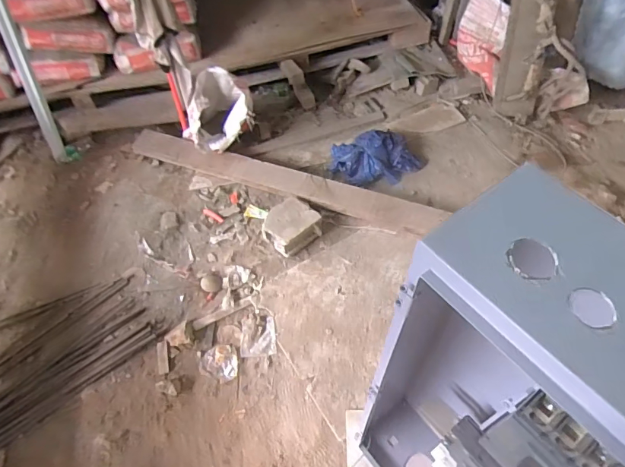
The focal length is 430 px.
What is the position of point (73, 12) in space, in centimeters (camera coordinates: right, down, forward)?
(-115.4, -106.8, 215.8)

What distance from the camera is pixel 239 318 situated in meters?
1.555

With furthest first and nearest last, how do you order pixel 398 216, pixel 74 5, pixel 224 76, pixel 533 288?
pixel 74 5
pixel 224 76
pixel 398 216
pixel 533 288

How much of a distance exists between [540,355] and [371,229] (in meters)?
1.367

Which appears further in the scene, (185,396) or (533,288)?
(185,396)

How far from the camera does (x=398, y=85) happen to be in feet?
7.234

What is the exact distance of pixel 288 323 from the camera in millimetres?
1530

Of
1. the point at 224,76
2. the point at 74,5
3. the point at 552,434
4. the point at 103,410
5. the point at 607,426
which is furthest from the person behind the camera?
the point at 74,5

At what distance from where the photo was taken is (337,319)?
1516mm

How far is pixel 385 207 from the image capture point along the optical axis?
1.738 meters

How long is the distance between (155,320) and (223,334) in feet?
0.888

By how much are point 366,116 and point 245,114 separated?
2.099 feet

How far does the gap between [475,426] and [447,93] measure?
1740mm

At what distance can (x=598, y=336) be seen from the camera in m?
0.399

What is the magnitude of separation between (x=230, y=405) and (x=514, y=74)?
1.896 meters

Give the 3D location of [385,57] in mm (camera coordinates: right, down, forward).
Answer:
(389, -929, 2292)

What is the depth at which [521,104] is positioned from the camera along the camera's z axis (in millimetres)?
2098

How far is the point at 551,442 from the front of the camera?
61.2 cm

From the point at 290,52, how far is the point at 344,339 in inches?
60.59

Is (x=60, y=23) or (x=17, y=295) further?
(x=60, y=23)

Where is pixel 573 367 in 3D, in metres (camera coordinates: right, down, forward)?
(0.240, 0.123, 0.382)

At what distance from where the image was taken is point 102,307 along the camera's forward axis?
1.622 meters

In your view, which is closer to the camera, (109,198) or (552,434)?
(552,434)
